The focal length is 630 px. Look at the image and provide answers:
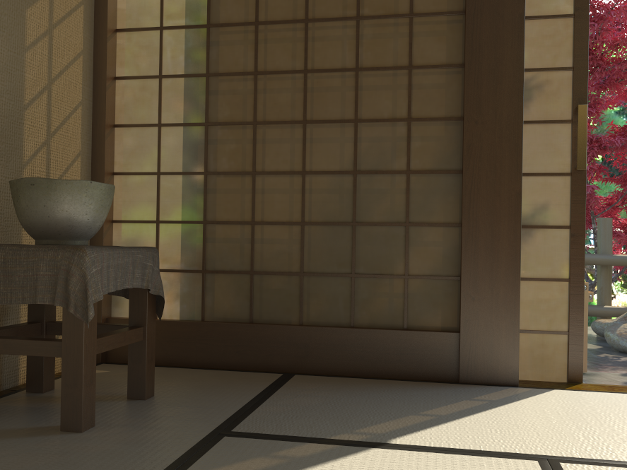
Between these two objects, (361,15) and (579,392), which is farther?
(361,15)

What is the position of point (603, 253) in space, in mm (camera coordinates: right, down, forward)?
(2468, 157, 5320)

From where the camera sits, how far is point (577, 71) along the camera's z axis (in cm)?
296

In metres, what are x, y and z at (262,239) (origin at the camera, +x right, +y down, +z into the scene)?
(-0.25, 0.02, 3.13)

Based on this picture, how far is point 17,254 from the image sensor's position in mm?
2022

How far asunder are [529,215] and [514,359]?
69cm

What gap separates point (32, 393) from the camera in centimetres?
249

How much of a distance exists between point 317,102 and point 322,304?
3.26 feet

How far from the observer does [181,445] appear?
1.87 metres

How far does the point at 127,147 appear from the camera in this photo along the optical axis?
329 cm

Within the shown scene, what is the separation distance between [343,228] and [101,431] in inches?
58.8

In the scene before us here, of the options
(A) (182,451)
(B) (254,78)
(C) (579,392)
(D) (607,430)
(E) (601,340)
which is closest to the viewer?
(A) (182,451)

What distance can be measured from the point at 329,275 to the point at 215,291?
593mm

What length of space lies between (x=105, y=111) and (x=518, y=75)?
202 cm

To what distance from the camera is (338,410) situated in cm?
230

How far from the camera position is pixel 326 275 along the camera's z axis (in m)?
3.06

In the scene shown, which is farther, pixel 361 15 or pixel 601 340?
pixel 601 340

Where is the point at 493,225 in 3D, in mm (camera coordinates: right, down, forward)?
(814, -44, 2826)

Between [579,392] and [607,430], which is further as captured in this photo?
[579,392]

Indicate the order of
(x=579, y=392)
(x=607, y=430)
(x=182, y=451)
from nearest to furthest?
(x=182, y=451), (x=607, y=430), (x=579, y=392)

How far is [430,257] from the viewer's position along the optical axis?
9.74 ft

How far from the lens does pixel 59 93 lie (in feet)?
9.67

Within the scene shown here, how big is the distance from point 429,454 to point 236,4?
2.38m
